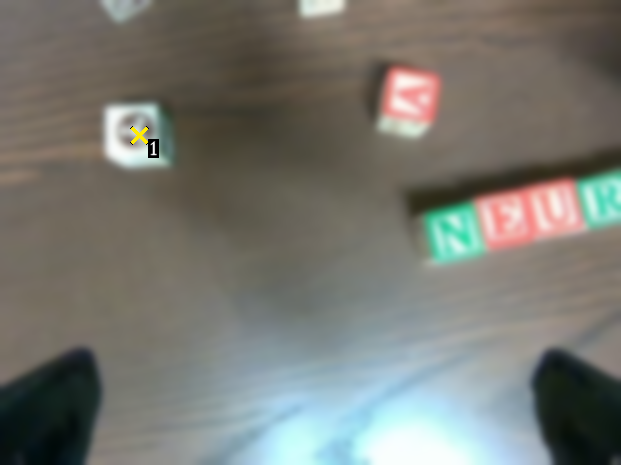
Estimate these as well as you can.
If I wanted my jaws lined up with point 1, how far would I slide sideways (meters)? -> left by 0.097
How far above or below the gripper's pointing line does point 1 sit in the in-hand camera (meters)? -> up by 0.002
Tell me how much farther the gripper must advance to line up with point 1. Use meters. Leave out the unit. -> 0.177
